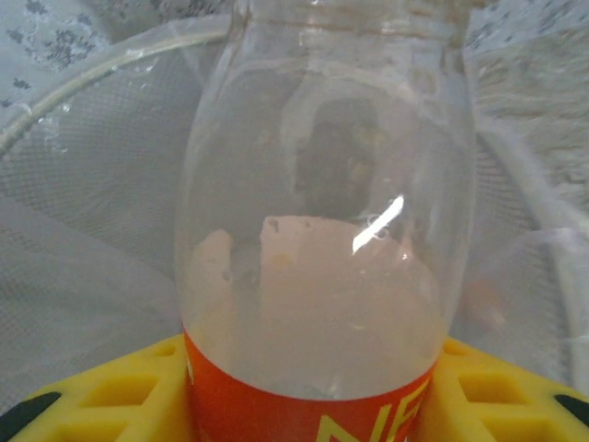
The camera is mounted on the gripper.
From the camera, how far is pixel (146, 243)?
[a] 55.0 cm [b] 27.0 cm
[b]
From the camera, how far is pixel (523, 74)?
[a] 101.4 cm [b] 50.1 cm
[b]
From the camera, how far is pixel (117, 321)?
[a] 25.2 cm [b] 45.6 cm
[a]
